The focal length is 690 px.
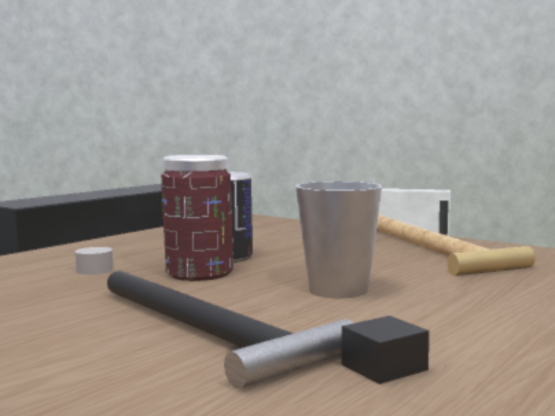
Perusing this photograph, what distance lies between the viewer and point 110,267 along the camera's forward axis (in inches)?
33.52

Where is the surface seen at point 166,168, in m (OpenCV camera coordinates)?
(-0.121, -0.043, 0.790)

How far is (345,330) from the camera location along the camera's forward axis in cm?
51.2

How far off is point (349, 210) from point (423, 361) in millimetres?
219

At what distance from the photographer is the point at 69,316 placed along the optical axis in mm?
671

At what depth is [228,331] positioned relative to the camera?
564 millimetres

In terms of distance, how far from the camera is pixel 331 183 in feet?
2.510

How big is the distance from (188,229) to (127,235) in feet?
1.111

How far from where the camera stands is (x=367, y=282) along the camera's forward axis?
0.721 m

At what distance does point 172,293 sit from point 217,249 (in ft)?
0.492

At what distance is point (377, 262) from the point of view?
0.870 meters

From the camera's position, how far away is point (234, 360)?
483 millimetres

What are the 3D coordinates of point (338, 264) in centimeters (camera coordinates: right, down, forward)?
(6.2, 5.7, 69.9)

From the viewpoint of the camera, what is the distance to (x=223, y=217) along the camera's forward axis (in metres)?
0.794

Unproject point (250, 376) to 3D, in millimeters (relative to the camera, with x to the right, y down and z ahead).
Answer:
(-19, 117, 476)
